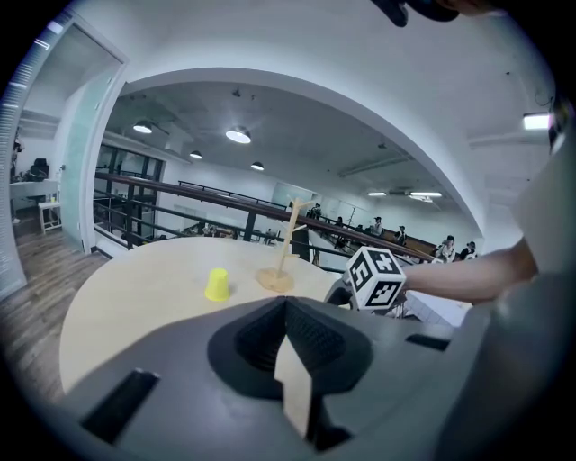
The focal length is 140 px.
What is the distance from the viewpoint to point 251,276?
1.675 feet

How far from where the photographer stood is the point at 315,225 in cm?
112.1

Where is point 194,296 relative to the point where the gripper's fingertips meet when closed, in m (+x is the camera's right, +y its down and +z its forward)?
(-0.267, 0.135, 0.210)

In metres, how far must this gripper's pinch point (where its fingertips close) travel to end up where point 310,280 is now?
0.545

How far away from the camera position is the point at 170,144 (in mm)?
3057

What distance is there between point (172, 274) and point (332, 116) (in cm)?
380.9

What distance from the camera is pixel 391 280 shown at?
0.550 ft

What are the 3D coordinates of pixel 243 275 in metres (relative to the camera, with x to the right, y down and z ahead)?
(-0.167, 0.177, 0.500)

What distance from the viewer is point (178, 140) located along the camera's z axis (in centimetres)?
327.5

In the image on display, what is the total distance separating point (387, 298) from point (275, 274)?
42.2 centimetres

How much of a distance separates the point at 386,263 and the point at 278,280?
1.331 ft

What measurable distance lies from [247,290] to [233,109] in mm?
4334

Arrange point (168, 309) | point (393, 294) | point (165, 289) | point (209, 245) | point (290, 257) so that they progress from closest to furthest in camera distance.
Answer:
1. point (393, 294)
2. point (168, 309)
3. point (165, 289)
4. point (209, 245)
5. point (290, 257)

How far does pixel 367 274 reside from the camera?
0.613 feet

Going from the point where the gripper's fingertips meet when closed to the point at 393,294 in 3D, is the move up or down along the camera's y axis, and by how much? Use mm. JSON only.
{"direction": "down", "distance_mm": 52}

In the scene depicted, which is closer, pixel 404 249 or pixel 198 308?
pixel 198 308

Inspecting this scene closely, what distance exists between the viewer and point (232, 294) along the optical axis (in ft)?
1.259

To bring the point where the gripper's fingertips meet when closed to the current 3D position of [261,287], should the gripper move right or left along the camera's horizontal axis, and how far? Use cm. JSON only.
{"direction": "left", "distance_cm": 9.9}

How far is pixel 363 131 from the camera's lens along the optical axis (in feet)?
8.867

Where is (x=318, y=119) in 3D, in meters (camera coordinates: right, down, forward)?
(0.776, -2.736, 2.757)

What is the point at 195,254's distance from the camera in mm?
528

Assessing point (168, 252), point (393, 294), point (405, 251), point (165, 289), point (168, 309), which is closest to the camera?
point (393, 294)

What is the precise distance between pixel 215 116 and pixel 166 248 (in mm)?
4631

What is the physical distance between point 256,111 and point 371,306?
4.259 meters

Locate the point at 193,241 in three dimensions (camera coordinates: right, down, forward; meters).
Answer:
(-0.480, 0.059, 0.626)

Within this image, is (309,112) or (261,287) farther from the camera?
(309,112)

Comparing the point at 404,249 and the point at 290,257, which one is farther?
the point at 404,249
